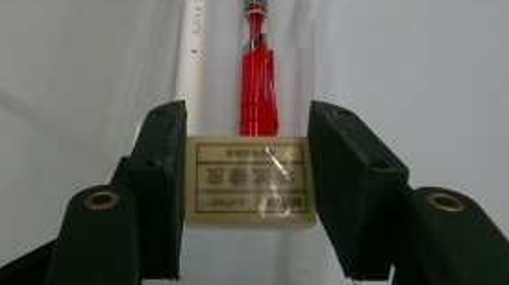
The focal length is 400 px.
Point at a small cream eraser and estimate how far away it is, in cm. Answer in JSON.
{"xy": [248, 184], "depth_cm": 9.9}
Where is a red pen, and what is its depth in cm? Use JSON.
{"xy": [258, 87], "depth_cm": 17.4}
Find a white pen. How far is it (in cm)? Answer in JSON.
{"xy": [195, 2], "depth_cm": 19.9}
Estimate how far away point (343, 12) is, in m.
0.204
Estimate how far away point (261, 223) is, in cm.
9.5
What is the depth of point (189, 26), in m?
0.192
